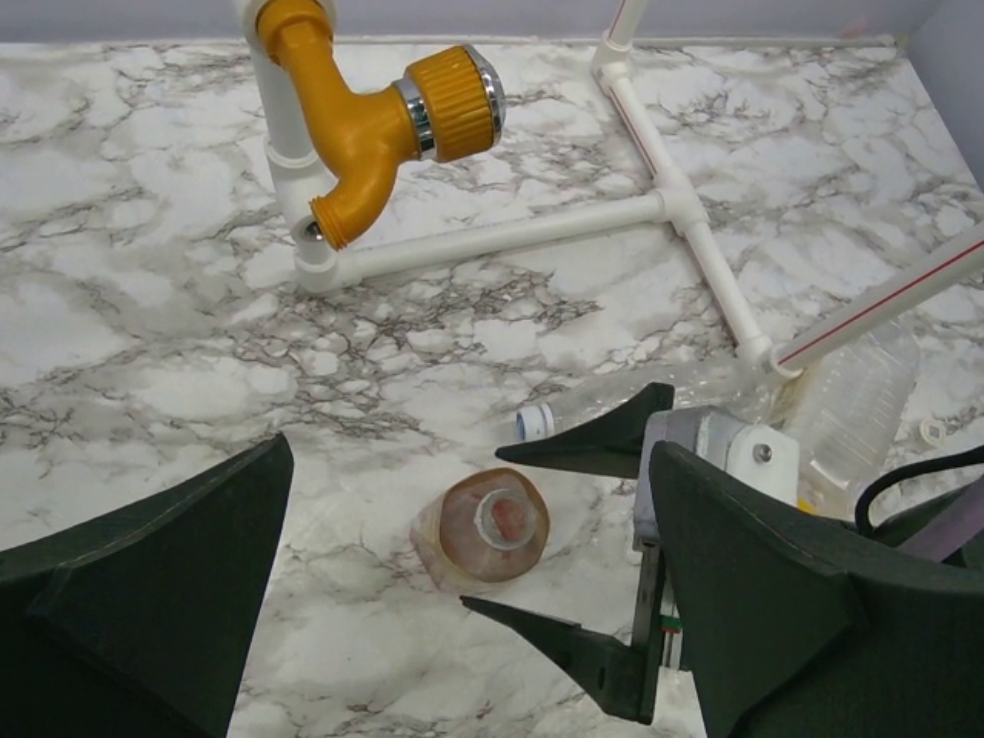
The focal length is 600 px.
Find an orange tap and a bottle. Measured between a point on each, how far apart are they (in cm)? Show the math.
Orange tap: at (442, 114), depth ≈ 21.6 cm
Bottle: at (480, 537), depth ≈ 30.7 cm
Gap in the image plane ≈ 17.7 cm
Depth gap = 30.7 − 21.6 = 9.1 cm
Straight-line distance = √(gap in the image plane² + depth gap²) = √(17.7² + 9.1²) = 19.9 cm
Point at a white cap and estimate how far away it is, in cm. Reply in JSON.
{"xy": [534, 418], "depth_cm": 48.6}
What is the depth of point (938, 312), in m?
0.66
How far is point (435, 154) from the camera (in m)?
0.23
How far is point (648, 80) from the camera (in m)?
0.69
